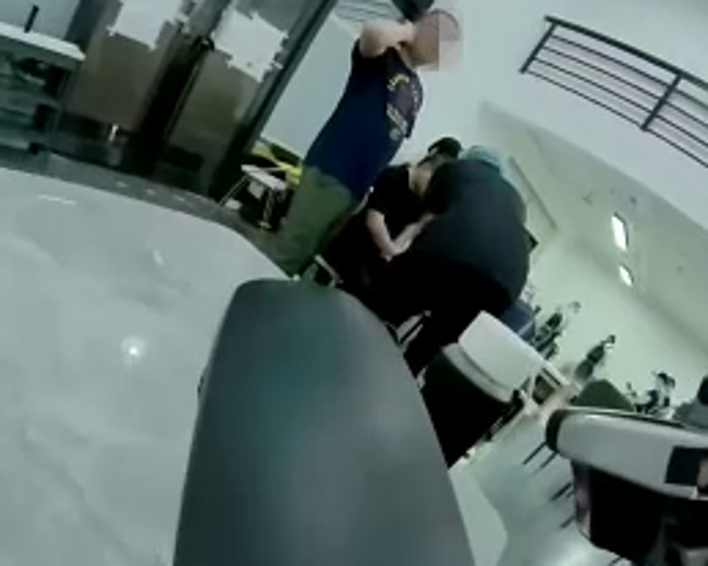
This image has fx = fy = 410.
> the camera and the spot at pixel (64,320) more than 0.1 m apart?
Yep
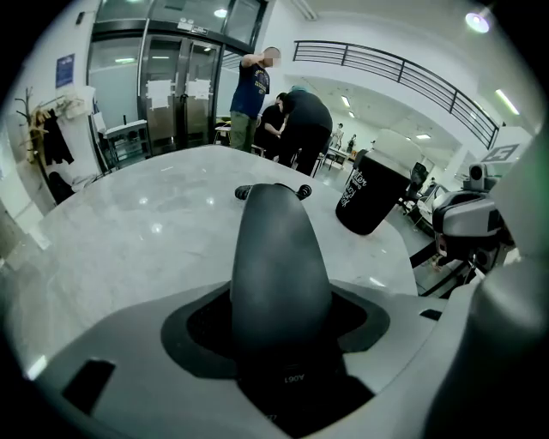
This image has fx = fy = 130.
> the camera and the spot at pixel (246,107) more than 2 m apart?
Nope
